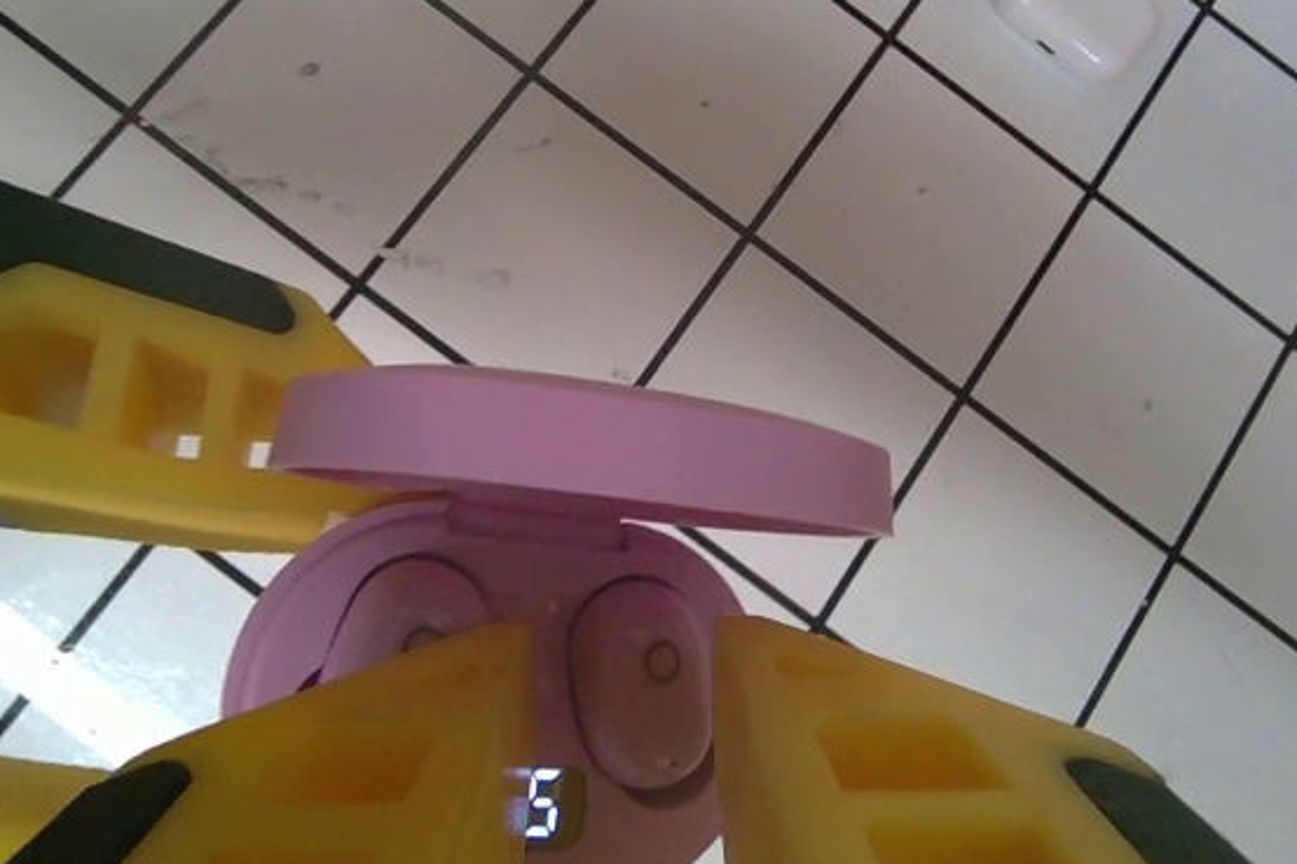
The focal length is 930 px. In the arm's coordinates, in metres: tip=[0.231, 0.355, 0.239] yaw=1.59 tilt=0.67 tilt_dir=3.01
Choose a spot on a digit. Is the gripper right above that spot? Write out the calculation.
Digit: pixel (539, 804)
Going straight down, the gripper lands at: (616, 660)
Error right in the picture ≈ -0.008 m
Error up in the picture ≈ -0.014 m
Picture right, in the arm's axes = (cos(yaw), sin(yaw)) = (cos(1.59), sin(1.59)) = (-0.019, 1.000)
Picture up, in the arm's axes = (-sin(yaw), cos(yaw)) = (-1.000, -0.019)
Move = error right × picture right + error up × picture up = -0.008 × (-0.019, 1.000) + (-0.014) × (-1.000, -0.019) = (0.014, -0.008) m
Goal = tip + move = (0.231, 0.355) + (0.014, -0.008) = (0.245, 0.347) m
Length of the move = √(0.014² + (-0.008)²) = 0.016 m
Lined up (within 0.02 m)? 0.016 < 0.02, so yes
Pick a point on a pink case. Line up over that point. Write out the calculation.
Pink case: pixel (298, 656)
Going straight down, the gripper lands at: (616, 660)
Error right in the picture ≈ -0.032 m
Error up in the picture ≈ 0.002 m
Picture right, in the arm's axes = (cos(yaw), sin(yaw)) = (cos(1.59), sin(1.59)) = (-0.019, 1.000)
Picture up, in the arm's axes = (-sin(yaw), cos(yaw)) = (-1.000, -0.019)
Move = error right × picture right + error up × picture up = -0.032 × (-0.019, 1.000) + 0.002 × (-1.000, -0.019) = (-0.001, -0.032) m
Goal = tip + move = (0.231, 0.355) + (-0.001, -0.032) = (0.230, 0.323) m
Length of the move = √((-0.001)² + (-0.032)²) = 0.032 m
Already lined up (within 0.02 m)? 0.032 ≥ 0.02, so no
